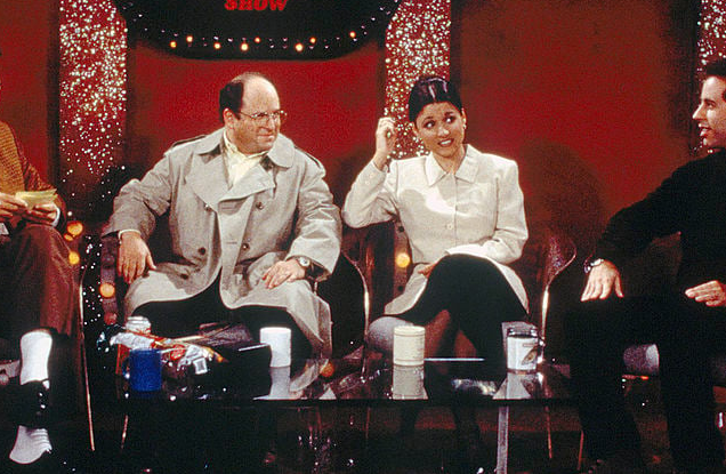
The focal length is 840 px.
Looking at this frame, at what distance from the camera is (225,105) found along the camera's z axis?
12.2 ft

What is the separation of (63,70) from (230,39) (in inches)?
28.7

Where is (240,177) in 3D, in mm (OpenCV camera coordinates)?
(-531, -256, 3648)

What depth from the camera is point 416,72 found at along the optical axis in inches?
149

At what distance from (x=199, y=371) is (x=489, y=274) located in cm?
139

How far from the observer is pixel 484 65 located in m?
3.82

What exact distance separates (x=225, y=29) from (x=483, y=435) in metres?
2.08

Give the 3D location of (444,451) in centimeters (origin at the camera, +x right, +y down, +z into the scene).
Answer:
(33, 86, 337)

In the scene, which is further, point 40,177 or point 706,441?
point 40,177

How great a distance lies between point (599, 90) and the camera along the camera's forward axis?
3.85 meters

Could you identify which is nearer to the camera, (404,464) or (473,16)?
(404,464)

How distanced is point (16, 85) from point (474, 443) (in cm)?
245

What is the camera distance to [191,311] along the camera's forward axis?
11.4ft

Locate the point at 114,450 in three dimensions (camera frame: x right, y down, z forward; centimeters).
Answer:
(-98, 85, 330)

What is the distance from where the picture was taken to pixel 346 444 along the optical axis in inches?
137

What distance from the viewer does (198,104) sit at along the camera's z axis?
3.72 meters

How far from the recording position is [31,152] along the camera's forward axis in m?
3.67

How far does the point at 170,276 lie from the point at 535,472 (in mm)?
1661

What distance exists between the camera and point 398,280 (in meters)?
3.67

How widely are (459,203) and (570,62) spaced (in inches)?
32.6

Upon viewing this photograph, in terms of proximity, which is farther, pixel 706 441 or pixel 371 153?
pixel 371 153
